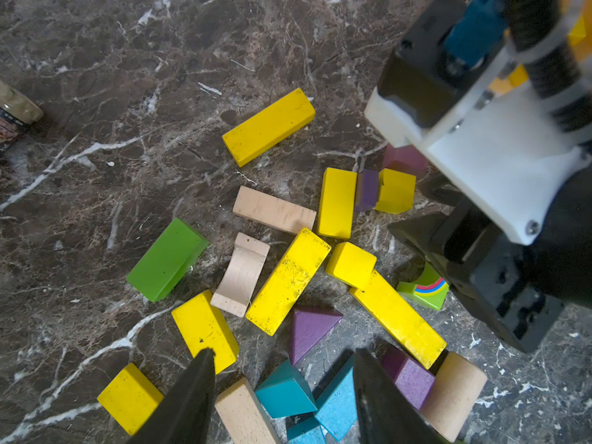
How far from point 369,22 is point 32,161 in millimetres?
370

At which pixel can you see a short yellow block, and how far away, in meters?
(205, 330), 0.195 meters

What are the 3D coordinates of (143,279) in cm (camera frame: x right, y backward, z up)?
(-12.3, -19.3, -4.3)

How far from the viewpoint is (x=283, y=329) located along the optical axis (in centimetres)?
23.0

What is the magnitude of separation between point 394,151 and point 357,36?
139mm

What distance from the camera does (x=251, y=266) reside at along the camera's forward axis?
0.223 m

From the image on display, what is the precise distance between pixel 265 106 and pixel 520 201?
21.9cm

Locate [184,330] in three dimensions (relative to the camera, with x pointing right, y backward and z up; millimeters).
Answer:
(-89, -194, -81)

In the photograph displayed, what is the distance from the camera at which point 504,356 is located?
25.2 centimetres

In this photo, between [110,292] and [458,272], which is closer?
[458,272]

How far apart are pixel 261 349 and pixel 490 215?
0.197 m

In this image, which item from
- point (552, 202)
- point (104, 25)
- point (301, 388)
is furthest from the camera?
point (104, 25)

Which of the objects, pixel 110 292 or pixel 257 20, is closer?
pixel 110 292

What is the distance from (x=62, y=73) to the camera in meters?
0.234

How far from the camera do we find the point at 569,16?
0.070 meters

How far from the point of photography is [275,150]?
9.88 inches

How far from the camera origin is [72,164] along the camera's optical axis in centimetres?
22.5

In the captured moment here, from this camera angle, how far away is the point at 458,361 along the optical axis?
225 millimetres
